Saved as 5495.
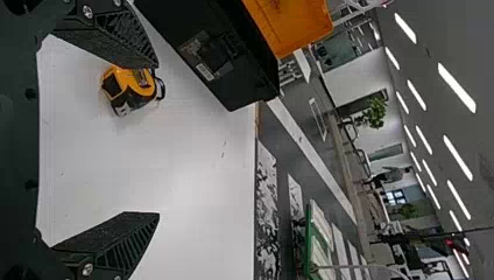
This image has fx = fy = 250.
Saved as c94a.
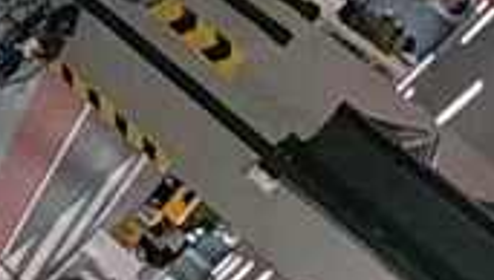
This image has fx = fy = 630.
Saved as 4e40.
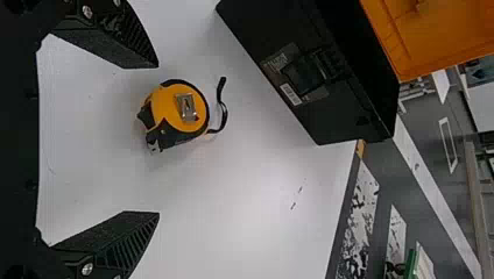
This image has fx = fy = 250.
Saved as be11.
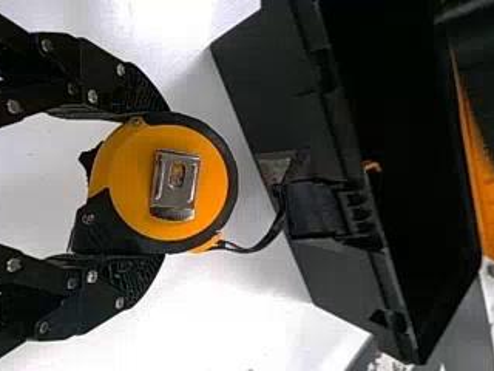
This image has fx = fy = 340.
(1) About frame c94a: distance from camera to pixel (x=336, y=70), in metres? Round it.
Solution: Looks like 3.0 m.
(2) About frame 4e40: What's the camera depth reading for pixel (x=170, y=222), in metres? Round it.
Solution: Its depth is about 0.3 m.
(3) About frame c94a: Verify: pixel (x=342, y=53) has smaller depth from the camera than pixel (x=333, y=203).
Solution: No.
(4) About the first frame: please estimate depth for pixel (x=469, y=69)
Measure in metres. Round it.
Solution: Depth: 4.1 m.
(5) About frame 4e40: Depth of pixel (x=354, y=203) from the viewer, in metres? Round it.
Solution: Looks like 2.1 m.
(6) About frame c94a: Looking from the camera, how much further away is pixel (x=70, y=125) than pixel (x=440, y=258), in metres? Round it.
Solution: Close to 2.4 m.
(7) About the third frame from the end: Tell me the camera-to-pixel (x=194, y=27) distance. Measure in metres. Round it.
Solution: Maybe 2.7 m.
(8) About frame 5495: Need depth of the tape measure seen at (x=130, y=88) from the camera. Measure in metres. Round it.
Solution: I'd say 0.4 m.
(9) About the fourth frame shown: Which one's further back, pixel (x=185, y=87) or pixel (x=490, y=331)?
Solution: Pixel (x=490, y=331) is the more distant one.
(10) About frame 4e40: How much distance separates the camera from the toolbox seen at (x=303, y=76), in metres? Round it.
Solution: It's about 0.4 m away.
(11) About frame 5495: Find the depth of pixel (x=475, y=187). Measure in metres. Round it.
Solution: Somewhere near 5.6 m.
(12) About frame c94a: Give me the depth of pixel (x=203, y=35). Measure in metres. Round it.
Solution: It's about 2.7 m away.
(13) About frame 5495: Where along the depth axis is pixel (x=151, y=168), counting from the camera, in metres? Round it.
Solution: It's about 0.4 m away.
